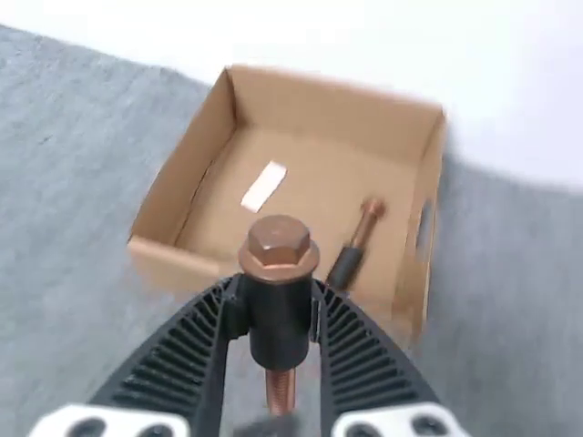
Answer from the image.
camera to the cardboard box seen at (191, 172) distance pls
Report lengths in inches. ~13.3 inches.
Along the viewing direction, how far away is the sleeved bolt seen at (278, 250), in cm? ~10.8 centimetres.
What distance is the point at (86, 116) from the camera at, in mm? ~412 millimetres.
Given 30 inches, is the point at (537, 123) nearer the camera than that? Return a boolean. True
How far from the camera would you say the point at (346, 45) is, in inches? ~13.9 inches.
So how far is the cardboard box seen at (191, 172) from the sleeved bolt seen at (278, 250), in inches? ~9.9 inches.
